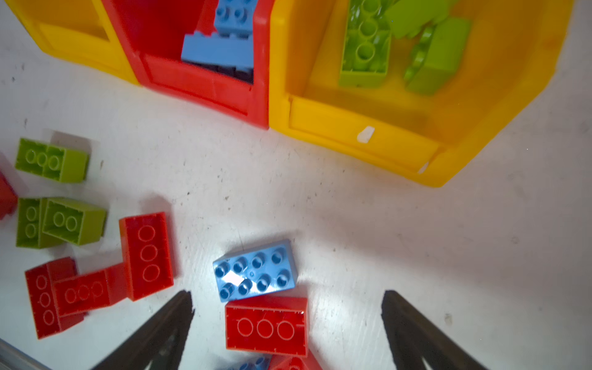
Swinging the camera right or left: which one points it more away from the green brick seen at <72, 219>?
right
Panning a tight window horizontally from the blue brick seen at <253, 273> toward the green brick seen at <72, 219>: is that a pan to the left or right?
left
If someone blew on the yellow bin seen at <502, 81> from the side facing away from the middle of the photo, which way would it drift in the image, left or right?
left
Would the green brick seen at <72, 219> have a bigger row number than the red lego seen at <266, 320> in an image array where row 0 is the top?
no
